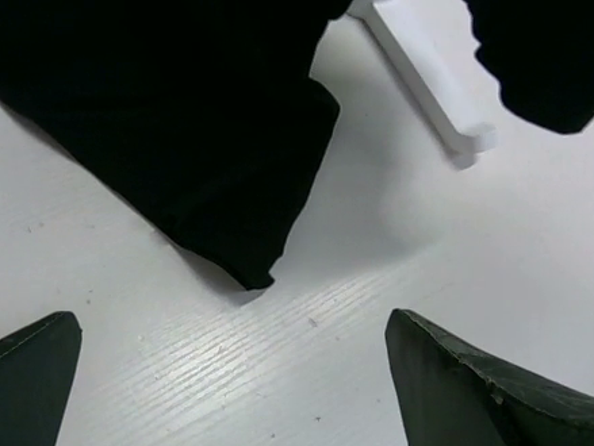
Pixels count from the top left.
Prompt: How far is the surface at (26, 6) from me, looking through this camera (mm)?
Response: 376 mm

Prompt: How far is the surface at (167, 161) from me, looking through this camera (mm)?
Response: 359 mm

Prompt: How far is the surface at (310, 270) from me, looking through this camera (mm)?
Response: 365 mm

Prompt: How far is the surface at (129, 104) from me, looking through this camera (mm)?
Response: 367 mm

